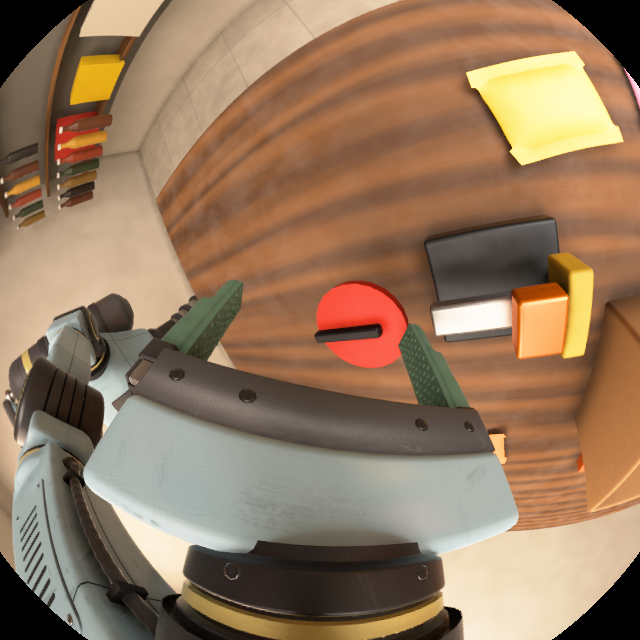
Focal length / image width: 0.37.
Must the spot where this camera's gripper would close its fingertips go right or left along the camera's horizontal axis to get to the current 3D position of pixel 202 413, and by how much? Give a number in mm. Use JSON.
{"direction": "left", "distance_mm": 31}

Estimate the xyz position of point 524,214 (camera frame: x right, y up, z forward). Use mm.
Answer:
(172, 89, 134)

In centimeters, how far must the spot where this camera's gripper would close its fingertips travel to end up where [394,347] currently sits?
6.9

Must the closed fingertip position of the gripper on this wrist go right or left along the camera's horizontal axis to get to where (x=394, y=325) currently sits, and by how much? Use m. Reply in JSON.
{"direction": "right", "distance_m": 0.053}

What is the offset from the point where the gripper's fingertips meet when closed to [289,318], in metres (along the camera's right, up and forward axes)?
(-0.046, -0.001, 0.173)

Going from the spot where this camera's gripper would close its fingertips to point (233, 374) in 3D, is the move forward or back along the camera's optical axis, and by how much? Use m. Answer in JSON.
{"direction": "back", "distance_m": 0.091}

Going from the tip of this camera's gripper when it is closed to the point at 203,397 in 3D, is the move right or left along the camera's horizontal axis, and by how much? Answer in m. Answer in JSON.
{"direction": "left", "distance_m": 0.033}

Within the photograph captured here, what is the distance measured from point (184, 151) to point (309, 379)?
1.78m

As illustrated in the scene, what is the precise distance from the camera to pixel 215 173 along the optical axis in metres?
0.26

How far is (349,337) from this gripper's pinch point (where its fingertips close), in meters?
0.04

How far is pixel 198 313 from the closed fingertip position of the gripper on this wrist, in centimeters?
7.9

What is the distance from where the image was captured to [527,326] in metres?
0.10

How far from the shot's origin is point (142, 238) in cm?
154.4

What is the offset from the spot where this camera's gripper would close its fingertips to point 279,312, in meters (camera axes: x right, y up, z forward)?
(-0.060, 0.008, 0.177)

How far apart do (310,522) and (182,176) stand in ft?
1.42

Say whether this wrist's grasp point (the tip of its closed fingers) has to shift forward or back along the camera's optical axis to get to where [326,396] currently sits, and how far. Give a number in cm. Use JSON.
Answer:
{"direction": "back", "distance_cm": 8.8}

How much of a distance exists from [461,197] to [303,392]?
198 mm

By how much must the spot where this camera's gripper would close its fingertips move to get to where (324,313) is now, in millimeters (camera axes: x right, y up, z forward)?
(0, 3, 50)

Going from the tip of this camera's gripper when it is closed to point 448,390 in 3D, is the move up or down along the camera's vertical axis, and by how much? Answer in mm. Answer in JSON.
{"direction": "down", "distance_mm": 36}

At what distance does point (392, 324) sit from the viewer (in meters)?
0.18
